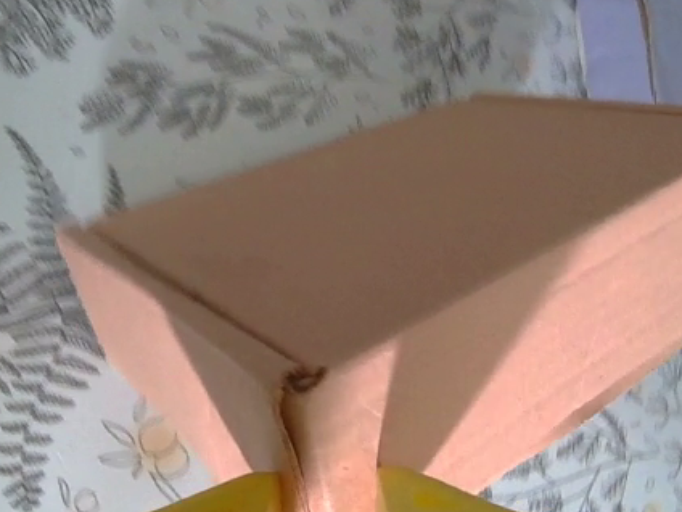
the point at x=465, y=342 distance from lens: 10 centimeters
sensor-to-point at x=650, y=504 distance: 27 centimeters
the point at x=81, y=33 depth estimate: 18 centimeters
depth reading for the point at x=428, y=110: 22 centimeters
the point at x=290, y=124 camera distance: 21 centimeters
camera-to-point at x=456, y=7 distance: 26 centimeters
distance from camera to the point at x=68, y=268: 17 centimeters
